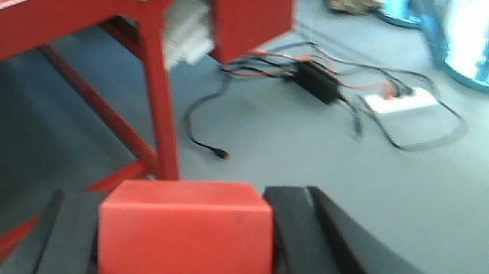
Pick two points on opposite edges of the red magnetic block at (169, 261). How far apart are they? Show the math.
Physical size ≈ 3.4 cm
Opposite edges: (98, 261), (270, 261)
Size in the image = 270 − 98 = 172 px
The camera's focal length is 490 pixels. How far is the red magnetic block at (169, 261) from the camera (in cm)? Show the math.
Distance = focal length × physical size / size in the image = 490 × 3.4 / 172 = 9.7 cm
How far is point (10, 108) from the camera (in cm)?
180.7
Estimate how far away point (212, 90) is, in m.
1.780
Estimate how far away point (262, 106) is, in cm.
168.5
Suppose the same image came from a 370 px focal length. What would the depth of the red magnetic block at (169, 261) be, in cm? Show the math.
Distance = focal length × physical size / size in the image = 370 × 3.4 / 172 = 7.3 cm
